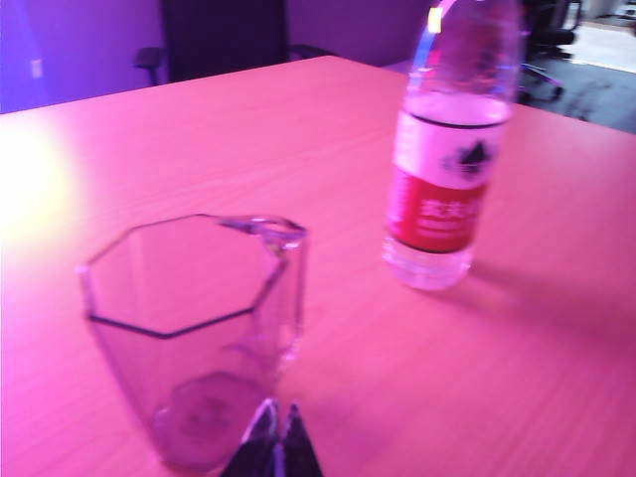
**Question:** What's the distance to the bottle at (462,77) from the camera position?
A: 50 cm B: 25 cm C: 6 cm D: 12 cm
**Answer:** B

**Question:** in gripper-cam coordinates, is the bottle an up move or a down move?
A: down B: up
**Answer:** B

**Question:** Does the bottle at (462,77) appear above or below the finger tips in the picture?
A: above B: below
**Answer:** A

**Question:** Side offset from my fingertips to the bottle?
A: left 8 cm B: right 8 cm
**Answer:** B

